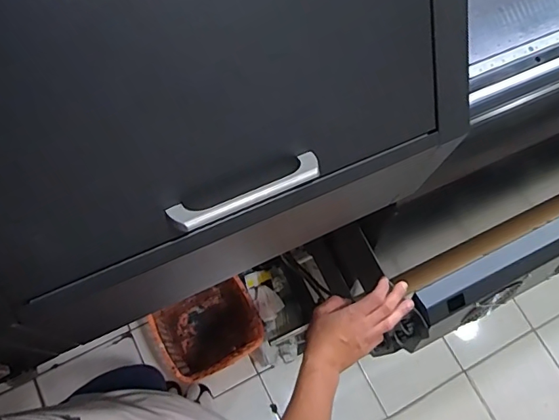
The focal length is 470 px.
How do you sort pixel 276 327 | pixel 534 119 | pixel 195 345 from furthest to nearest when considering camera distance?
pixel 195 345 → pixel 276 327 → pixel 534 119

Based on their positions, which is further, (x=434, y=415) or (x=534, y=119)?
(x=434, y=415)

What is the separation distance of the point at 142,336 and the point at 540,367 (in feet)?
4.556

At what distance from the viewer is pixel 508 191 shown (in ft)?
3.569

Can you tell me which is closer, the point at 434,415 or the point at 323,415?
the point at 323,415

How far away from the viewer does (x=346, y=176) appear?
1.279 ft

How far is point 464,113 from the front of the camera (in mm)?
417

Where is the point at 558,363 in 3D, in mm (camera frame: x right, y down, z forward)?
(985, 544, 1675)

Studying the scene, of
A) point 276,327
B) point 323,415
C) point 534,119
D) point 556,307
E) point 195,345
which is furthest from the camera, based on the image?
point 556,307

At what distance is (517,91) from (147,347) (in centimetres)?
129.0

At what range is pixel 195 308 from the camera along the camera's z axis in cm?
158.2

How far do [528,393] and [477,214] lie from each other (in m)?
0.933

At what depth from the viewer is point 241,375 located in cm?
155.1

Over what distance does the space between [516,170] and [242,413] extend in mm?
1055

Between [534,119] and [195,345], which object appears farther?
[195,345]

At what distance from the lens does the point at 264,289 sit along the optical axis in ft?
4.650

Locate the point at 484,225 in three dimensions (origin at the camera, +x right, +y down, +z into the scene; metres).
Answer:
(0.474, 0.036, 1.096)

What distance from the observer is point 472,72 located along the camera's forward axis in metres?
0.655

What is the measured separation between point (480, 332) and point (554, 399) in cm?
32.6

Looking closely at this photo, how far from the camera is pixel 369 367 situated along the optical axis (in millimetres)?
1591

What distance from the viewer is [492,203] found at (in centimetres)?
109.2

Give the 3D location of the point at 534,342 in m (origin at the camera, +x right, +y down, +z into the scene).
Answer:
(0.929, 0.482, 1.726)

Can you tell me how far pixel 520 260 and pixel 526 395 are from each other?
46.31 inches
